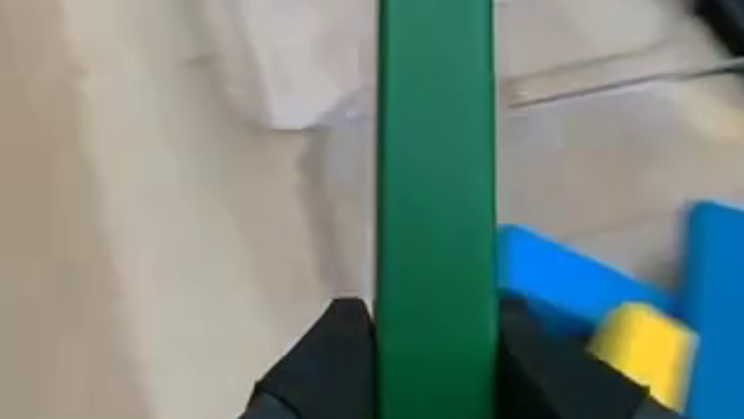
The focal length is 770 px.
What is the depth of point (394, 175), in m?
0.095
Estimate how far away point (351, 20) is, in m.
0.370
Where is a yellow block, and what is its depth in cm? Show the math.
Pixel: (643, 344)
Edge pixels: (604, 323), (686, 373)
Apparent size = sqrt((686 - 604)**2 + (373 - 323)**2) = 96 px
Actual size ~ 3.1 cm
Depth = focal length * actual size / apparent size = 770 * 3.1 / 96 = 24.9 cm
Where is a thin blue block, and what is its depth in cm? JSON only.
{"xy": [570, 288], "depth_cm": 26.4}
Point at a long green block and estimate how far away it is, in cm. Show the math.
Pixel: (434, 281)
Edge pixels: (377, 154), (492, 152)
Apparent size = sqrt((492 - 377)**2 + (154 - 152)**2) = 115 px
Actual size ~ 1.4 cm
Depth = focal length * actual size / apparent size = 770 * 1.4 / 115 = 9.4 cm
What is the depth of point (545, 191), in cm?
32.7
